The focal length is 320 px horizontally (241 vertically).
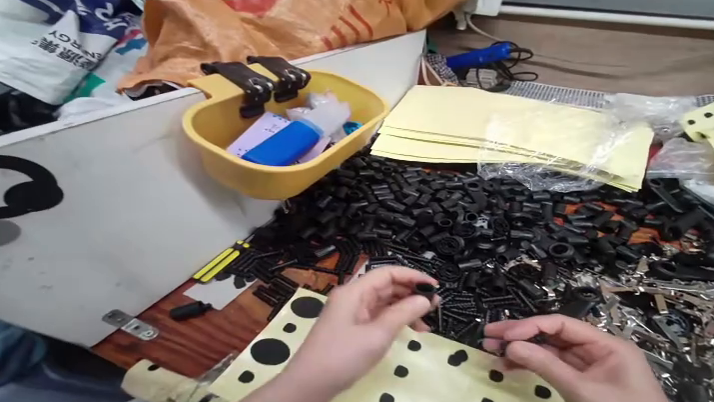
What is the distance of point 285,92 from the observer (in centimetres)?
38.3

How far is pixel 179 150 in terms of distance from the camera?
12.83 inches

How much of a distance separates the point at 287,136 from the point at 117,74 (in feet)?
1.929

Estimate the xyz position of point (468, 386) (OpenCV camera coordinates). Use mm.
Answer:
(104, 231, 269)

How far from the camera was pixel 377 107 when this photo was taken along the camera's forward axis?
0.413 metres

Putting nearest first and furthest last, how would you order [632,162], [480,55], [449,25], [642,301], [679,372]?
[679,372] → [642,301] → [632,162] → [480,55] → [449,25]

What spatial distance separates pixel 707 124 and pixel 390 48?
625 mm

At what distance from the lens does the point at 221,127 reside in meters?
0.344

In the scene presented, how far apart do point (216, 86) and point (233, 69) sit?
3.5cm

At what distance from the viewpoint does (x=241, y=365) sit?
30.6 cm

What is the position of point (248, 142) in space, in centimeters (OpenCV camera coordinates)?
(-10.2, -7.4, 32.8)

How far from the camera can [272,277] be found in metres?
0.405

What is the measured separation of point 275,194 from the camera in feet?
1.065

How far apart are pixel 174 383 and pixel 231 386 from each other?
2.05 inches

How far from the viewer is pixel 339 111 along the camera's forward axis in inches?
15.51

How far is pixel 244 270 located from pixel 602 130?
1.984ft

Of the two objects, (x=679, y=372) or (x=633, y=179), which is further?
(x=633, y=179)

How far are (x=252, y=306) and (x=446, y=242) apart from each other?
251 mm

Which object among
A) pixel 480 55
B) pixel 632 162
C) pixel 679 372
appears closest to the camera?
pixel 679 372

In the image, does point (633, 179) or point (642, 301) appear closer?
point (642, 301)

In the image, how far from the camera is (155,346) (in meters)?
0.344

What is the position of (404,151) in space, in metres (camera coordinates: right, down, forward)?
(0.092, -0.125, 0.609)
